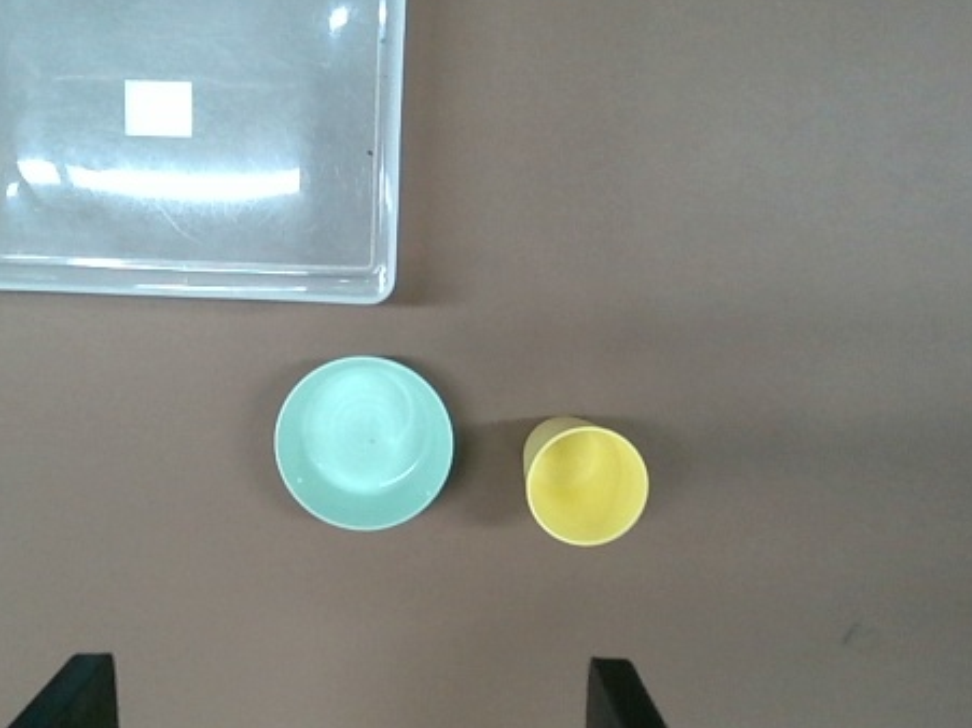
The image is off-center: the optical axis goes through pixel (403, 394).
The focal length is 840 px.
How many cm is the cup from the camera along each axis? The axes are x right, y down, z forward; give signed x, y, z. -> [12.7, 6.3, 57.6]
